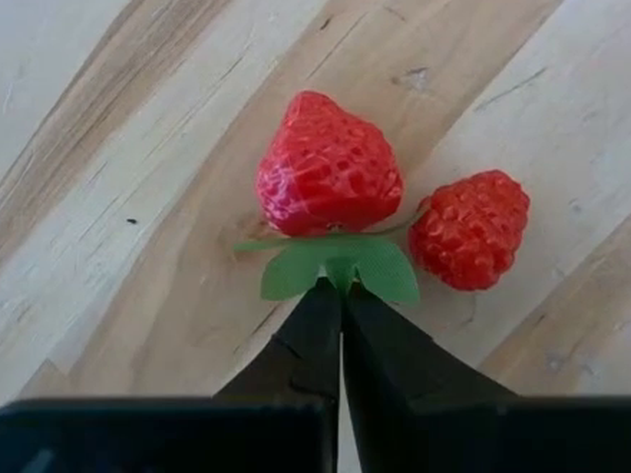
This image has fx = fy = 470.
From the viewpoint of this photo, the red strawberry at (x=327, y=178) is 9.2 centimeters away.
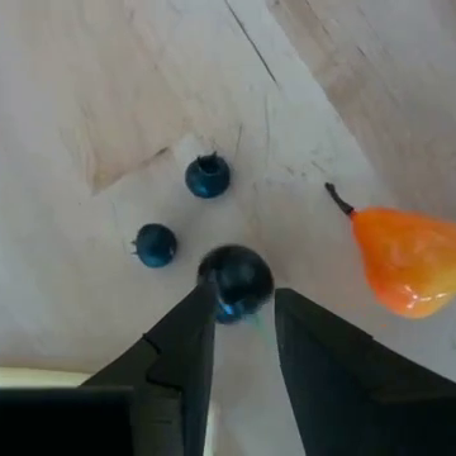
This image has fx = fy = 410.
From the viewpoint of this photo, the orange pear-like fruit is 11.2 centimeters away.
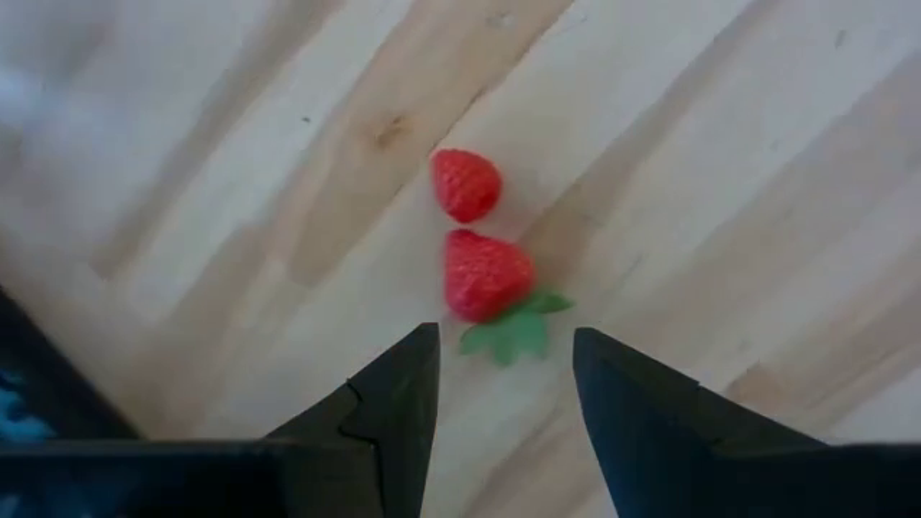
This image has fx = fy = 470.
From the viewpoint of this photo, the red strawberry at (x=465, y=173) is 15.7 centimeters away.
